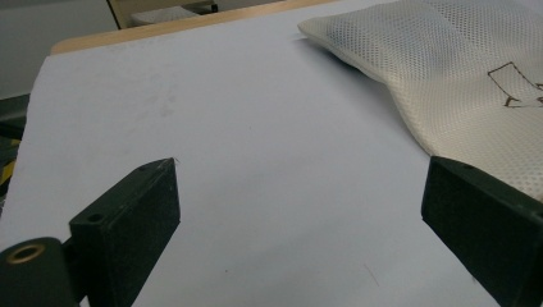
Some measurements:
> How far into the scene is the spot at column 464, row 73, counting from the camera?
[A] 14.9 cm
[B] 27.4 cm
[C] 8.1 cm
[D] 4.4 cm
B
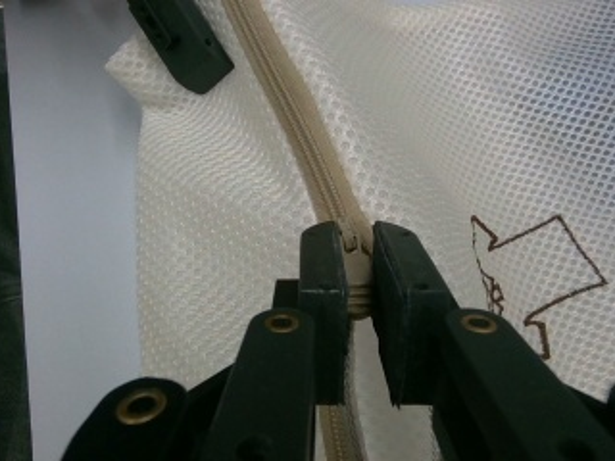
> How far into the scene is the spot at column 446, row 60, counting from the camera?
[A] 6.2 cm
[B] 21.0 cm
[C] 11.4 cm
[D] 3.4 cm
B
